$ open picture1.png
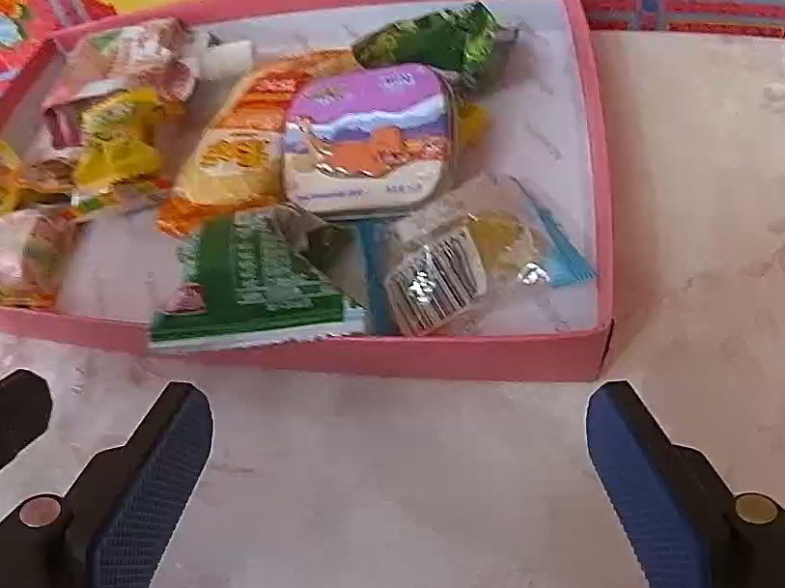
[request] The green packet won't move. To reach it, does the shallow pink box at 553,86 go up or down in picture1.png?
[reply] Down
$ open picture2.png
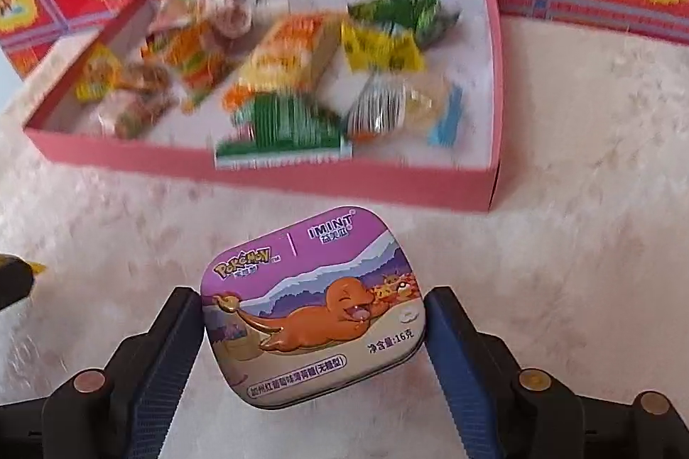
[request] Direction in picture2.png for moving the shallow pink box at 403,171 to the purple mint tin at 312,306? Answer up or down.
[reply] Down
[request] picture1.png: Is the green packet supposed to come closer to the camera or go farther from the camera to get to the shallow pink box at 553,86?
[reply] Farther
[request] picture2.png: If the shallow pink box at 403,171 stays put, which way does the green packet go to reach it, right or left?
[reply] Right
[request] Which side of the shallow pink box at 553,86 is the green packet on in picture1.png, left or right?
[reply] Left
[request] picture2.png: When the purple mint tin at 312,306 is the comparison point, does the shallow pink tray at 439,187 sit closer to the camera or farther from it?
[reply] Farther
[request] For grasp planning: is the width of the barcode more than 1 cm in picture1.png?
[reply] Yes
